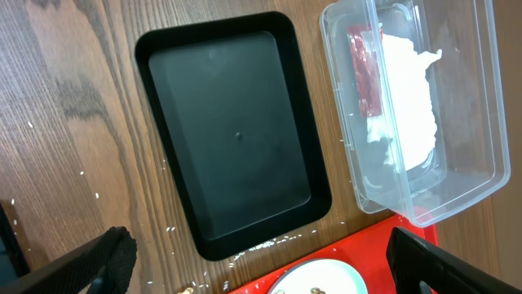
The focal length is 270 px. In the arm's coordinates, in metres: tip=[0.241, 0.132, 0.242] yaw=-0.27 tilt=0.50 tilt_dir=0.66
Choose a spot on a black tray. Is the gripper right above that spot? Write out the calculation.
Black tray: pixel (220, 66)
Spot straight below the gripper: (197, 161)
Error right in the picture ≈ 0.029 m
Error up in the picture ≈ 0.122 m
Picture right, in the arm's axes = (cos(yaw), sin(yaw)) = (cos(-0.27), sin(-0.27)) = (0.964, -0.267)
Picture up, in the arm's axes = (-sin(yaw), cos(yaw)) = (0.267, 0.964)
Move = error right × picture right + error up × picture up = 0.029 × (0.964, -0.267) + 0.122 × (0.267, 0.964) = (0.061, 0.110) m
Target = tip + move = (0.241, 0.132) + (0.061, 0.110) = (0.302, 0.242) m
Distance to move = √(0.061² + 0.110²) = 0.126 m
Lined up (within 0.02 m)? 0.126 ≥ 0.02, so no
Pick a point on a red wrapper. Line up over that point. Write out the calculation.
Red wrapper: pixel (357, 47)
Spot straight below the gripper: (197, 161)
Error right in the picture ≈ 0.228 m
Error up in the picture ≈ 0.163 m
Picture right, in the arm's axes = (cos(yaw), sin(yaw)) = (cos(-0.27), sin(-0.27)) = (0.964, -0.267)
Picture up, in the arm's axes = (-sin(yaw), cos(yaw)) = (0.267, 0.964)
Move = error right × picture right + error up × picture up = 0.228 × (0.964, -0.267) + 0.163 × (0.267, 0.964) = (0.263, 0.096) m
Target = tip + move = (0.241, 0.132) + (0.263, 0.096) = (0.504, 0.228) m
Distance to move = √(0.263² + 0.096²) = 0.280 m
Lined up to begin with (within 0.02 m)? 0.280 ≥ 0.02, so no
